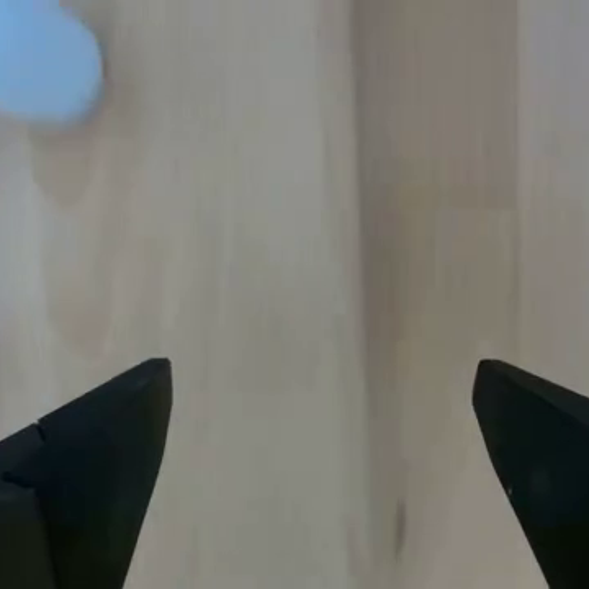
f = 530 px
Question: How far is the white bottle seen at x=4, y=51 from the end effector fingertips?
Answer: 108 millimetres

